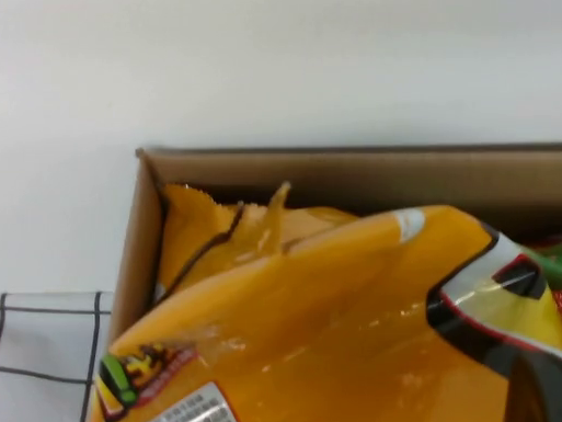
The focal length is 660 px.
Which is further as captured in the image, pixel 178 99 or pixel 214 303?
pixel 178 99

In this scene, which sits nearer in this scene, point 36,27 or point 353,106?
point 36,27

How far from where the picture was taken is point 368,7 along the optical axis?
227 mm

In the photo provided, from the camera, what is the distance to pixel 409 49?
24.1 centimetres

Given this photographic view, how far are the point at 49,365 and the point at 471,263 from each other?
26.6 cm

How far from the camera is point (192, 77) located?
0.251 meters

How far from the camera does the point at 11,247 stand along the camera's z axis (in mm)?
348

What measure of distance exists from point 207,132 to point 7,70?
7.7cm

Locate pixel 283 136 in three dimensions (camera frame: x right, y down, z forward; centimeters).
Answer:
(0.1, -3.1, 27.6)

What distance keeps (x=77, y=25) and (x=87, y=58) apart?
15 millimetres

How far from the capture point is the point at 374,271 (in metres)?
0.160

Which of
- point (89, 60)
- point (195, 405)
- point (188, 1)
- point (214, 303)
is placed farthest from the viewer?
point (89, 60)

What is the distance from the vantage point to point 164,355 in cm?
16.2

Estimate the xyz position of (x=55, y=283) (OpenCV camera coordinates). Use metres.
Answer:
(-0.126, 0.041, 0.374)

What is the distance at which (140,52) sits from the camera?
24.1 cm

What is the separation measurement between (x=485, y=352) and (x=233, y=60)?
0.455 ft

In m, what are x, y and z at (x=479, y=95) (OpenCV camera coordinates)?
(0.078, -0.045, 0.259)

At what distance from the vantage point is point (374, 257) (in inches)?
6.01

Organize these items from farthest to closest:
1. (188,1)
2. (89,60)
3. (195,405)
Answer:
(89,60) > (188,1) > (195,405)

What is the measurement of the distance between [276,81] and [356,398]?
132mm

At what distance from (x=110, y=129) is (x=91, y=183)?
40 mm

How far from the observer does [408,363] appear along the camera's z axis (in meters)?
0.168
